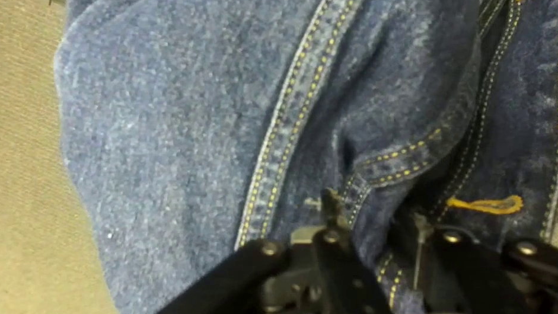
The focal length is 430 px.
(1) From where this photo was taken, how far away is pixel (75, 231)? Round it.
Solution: 119 centimeters.
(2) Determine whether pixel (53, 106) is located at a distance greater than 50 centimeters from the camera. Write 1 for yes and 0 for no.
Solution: 1
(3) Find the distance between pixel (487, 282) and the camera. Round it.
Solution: 10 centimeters.
